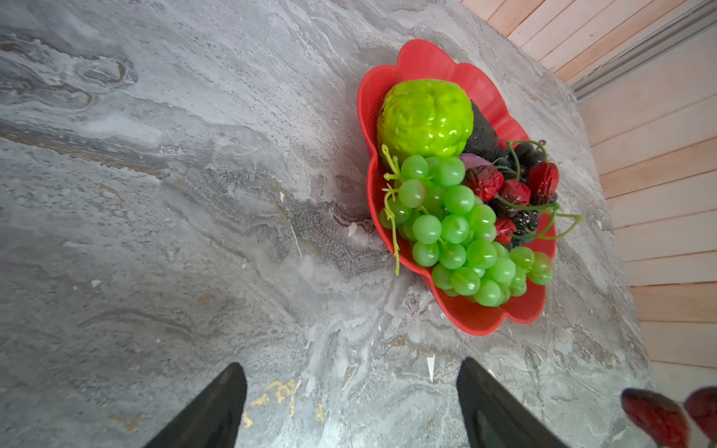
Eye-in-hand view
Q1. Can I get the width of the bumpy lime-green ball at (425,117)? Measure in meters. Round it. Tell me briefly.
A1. The bumpy lime-green ball at (425,117) is approximately 0.07m in width.

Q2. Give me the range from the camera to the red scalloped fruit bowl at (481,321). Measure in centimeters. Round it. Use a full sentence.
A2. The distance between the lens and the red scalloped fruit bowl at (481,321) is 19cm.

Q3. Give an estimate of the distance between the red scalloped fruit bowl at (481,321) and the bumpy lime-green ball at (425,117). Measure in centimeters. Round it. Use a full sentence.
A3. A string stretched from the red scalloped fruit bowl at (481,321) to the bumpy lime-green ball at (425,117) would measure 15cm.

